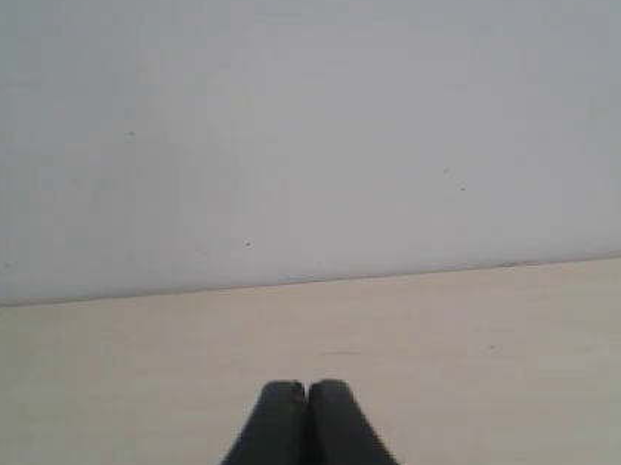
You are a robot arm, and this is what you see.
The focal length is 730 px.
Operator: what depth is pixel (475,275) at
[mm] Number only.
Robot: 711
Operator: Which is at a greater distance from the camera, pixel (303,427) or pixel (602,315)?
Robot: pixel (602,315)
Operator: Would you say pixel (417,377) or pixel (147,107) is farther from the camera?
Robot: pixel (147,107)
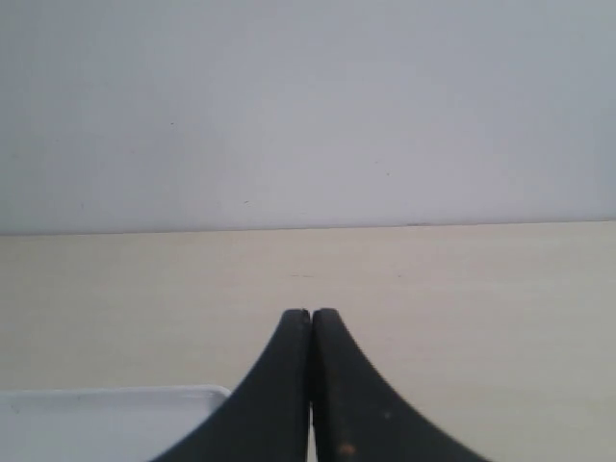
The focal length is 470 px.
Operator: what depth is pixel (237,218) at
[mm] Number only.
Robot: 745
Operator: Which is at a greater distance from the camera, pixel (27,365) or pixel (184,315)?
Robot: pixel (184,315)
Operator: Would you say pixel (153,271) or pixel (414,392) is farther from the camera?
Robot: pixel (153,271)
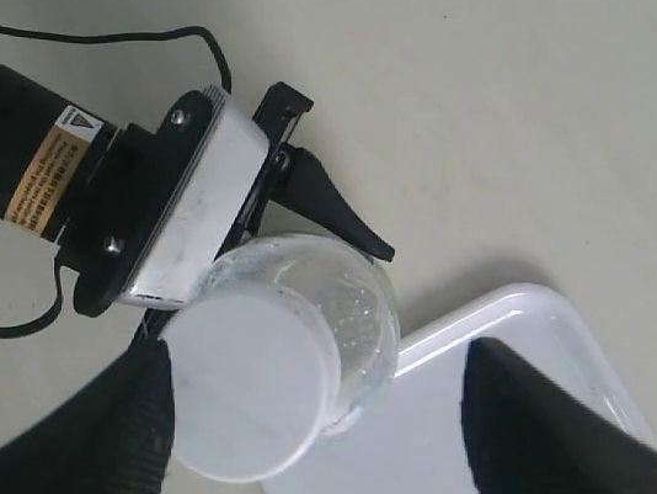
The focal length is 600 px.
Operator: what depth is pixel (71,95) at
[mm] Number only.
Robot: 370
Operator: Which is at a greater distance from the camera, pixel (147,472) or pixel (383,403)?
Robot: pixel (383,403)
